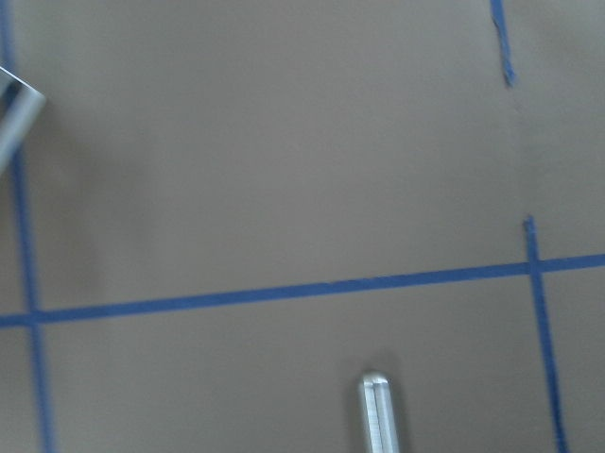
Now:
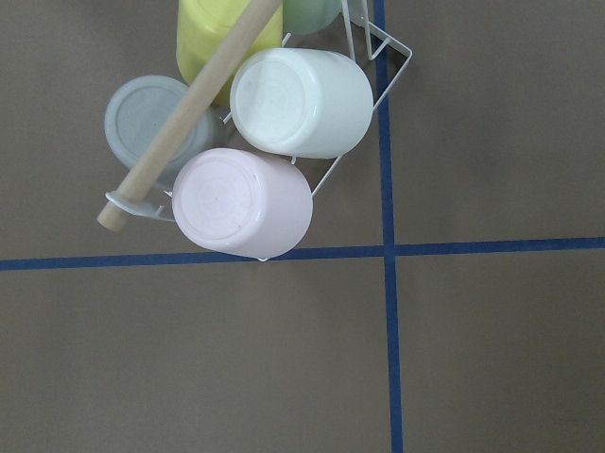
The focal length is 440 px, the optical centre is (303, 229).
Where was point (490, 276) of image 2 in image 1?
[146, 339]
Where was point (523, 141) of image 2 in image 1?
[175, 187]
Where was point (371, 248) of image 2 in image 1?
[10, 317]
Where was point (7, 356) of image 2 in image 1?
out of view
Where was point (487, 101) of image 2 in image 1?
[135, 145]
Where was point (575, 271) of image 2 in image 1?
[237, 327]
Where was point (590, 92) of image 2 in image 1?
[245, 131]
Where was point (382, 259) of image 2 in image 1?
[26, 329]
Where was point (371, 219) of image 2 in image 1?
[12, 284]
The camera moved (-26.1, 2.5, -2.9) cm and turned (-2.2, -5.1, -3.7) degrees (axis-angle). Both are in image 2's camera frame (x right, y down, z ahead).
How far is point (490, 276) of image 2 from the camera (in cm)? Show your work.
Match in image 1: (146, 339)
Lens distortion: small
With the camera's turn undone = (146, 339) rotated by (2.2, 5.1, 3.7) degrees = (184, 310)
Shift in x = 184 - 490 = -306 px
Pixels from centre = 184 - 303 = -119 px
Depth = (focal length * move right - pixels from centre * move ahead) / shift = (440 * (-26.1) - (-119) * (-2.9)) / (-306) = (-11484 - 345.1) / (-306) = -11829.1 / (-306) = 38.7 cm
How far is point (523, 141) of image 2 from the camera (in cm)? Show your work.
Match in image 1: (175, 187)
Lens distortion: small
With the camera's turn undone = (175, 187) rotated by (2.2, 5.1, 3.7) degrees = (219, 164)
Shift in x = 219 - 523 = -304 px
Pixels from centre = 219 - 303 = -84 px
Depth = (focal length * move right - pixels from centre * move ahead) / shift = (440 * (-26.1) - (-84) * (-2.9)) / (-304) = (-11484 - 243.6) / (-304) = -11727.6 / (-304) = 38.6 cm
